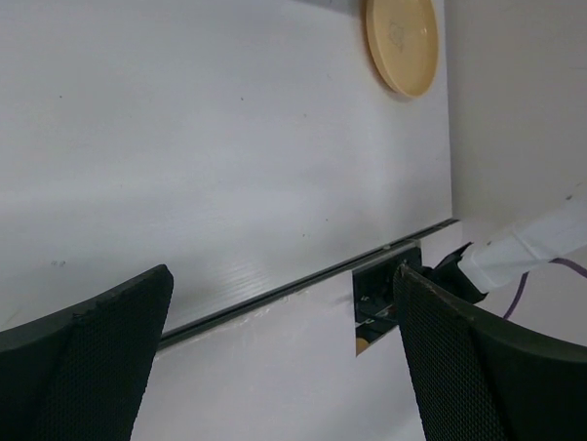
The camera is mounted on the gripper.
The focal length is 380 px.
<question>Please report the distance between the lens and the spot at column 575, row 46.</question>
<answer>61.8 centimeters.</answer>
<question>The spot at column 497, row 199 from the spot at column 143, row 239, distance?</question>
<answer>67.5 centimeters.</answer>
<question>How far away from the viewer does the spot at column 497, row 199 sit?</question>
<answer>74.3 centimeters.</answer>
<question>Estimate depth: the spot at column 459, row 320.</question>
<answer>8.9 centimeters.</answer>
